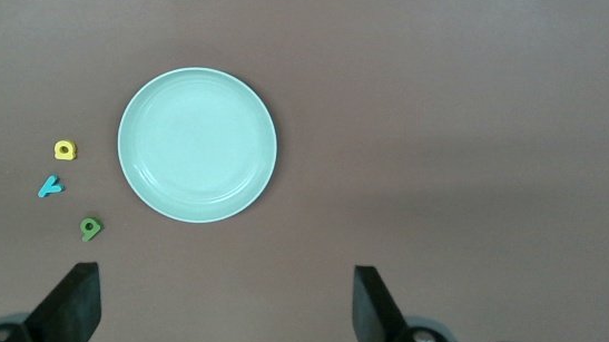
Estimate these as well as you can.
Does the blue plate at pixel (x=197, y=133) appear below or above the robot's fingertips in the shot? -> above
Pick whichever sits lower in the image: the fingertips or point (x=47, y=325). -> point (x=47, y=325)
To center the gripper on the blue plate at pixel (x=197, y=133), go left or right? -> left
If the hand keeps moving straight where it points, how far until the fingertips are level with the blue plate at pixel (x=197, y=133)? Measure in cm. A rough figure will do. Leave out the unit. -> 39
